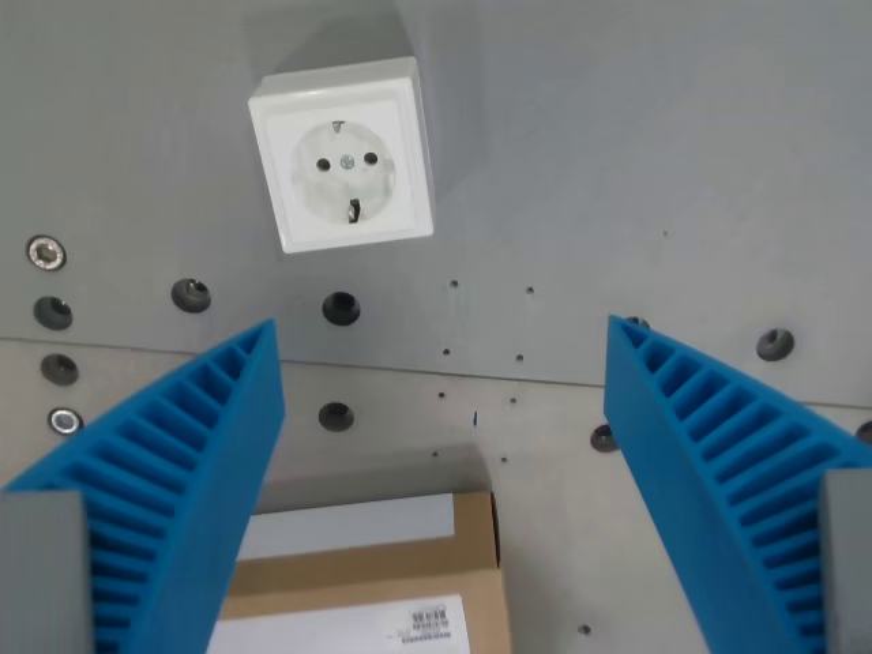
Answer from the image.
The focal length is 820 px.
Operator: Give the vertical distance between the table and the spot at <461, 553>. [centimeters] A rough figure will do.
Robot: 5 cm
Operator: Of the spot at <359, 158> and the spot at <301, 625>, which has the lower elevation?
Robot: the spot at <359, 158>
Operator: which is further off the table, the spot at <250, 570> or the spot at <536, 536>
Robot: the spot at <250, 570>
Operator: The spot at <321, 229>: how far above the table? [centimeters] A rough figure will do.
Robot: 5 cm
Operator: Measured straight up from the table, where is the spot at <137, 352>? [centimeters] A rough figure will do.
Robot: 0 cm
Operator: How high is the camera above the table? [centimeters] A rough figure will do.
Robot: 35 cm
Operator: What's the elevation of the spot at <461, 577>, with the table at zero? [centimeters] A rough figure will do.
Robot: 6 cm
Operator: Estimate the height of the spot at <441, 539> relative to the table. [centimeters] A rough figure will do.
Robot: 4 cm
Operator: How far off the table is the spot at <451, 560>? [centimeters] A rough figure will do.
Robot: 5 cm
